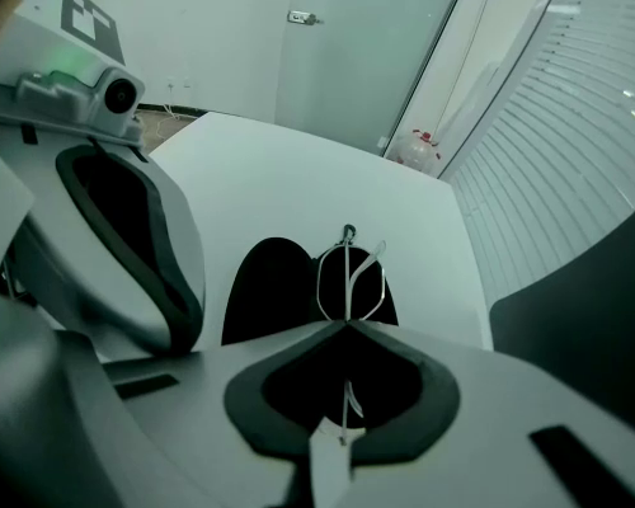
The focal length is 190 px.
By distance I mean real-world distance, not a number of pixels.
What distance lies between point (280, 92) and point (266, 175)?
114.9 cm

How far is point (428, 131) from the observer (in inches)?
40.29

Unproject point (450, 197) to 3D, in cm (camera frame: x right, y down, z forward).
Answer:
(26.0, -10.7, 31.1)

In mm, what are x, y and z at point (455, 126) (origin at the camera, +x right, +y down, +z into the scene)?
(908, -846, 904)

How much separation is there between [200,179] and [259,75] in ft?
3.98

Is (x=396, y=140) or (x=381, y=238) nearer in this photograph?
(x=381, y=238)

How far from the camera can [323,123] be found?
1069 mm

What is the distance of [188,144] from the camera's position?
27.0cm

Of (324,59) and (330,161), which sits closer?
(330,161)

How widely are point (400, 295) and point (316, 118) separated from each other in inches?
49.05

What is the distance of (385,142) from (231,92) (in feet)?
3.70

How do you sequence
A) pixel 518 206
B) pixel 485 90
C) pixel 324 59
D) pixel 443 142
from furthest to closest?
pixel 443 142 → pixel 324 59 → pixel 485 90 → pixel 518 206

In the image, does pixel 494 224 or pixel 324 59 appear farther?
pixel 324 59

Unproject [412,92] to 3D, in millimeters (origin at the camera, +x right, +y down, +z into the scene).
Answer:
(503, -896, 754)

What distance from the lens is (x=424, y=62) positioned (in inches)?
23.73

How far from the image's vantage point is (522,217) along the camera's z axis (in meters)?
0.18

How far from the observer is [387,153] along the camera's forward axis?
1.10 meters

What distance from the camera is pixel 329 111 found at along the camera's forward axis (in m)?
0.99

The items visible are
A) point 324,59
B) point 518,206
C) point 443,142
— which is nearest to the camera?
point 518,206

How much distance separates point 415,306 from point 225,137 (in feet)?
1.28

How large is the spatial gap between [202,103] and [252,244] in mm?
1652

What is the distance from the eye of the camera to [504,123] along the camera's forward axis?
195 mm

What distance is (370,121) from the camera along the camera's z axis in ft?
3.19
